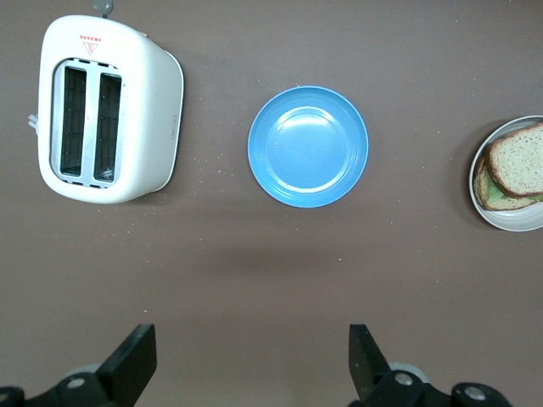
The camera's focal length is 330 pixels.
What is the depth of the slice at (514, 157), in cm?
51.8
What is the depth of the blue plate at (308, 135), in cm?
53.7
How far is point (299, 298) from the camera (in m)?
0.623
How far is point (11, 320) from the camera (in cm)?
62.4
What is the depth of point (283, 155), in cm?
55.9
